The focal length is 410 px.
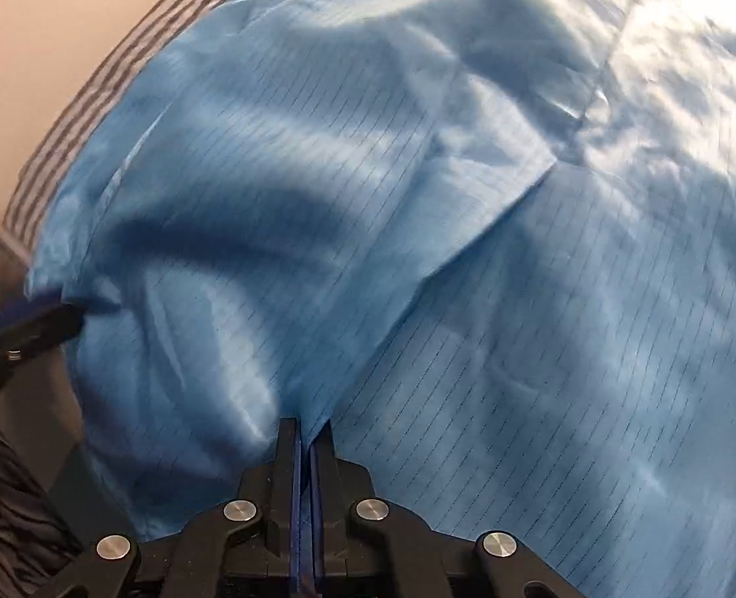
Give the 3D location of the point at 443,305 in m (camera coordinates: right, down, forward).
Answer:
(0.023, 0.002, 0.124)

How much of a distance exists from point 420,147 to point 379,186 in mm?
23

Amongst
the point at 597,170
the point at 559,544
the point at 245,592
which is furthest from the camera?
the point at 597,170

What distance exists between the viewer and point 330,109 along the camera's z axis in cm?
14.2

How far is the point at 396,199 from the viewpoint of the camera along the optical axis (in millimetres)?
127

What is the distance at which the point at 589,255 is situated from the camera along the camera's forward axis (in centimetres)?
11.8

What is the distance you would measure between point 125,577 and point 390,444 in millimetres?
78

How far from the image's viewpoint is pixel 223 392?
0.110m

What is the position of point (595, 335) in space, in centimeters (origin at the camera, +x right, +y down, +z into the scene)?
(6.8, 1.0, 10.8)

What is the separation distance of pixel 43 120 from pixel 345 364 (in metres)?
0.399

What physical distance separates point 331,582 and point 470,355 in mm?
75

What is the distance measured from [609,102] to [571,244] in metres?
0.077

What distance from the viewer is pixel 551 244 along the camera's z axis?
0.391 feet

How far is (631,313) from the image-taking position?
0.112 meters

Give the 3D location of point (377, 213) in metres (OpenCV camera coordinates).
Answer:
(0.003, -0.026, 0.125)

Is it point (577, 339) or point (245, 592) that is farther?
point (577, 339)

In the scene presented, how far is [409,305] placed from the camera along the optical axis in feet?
0.390

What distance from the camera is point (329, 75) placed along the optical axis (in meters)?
0.146

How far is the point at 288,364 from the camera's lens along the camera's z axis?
0.120 meters

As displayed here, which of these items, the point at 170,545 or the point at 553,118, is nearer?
the point at 170,545

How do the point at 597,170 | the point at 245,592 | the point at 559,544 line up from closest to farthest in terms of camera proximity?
the point at 245,592 < the point at 559,544 < the point at 597,170

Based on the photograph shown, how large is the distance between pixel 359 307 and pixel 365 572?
0.245ft
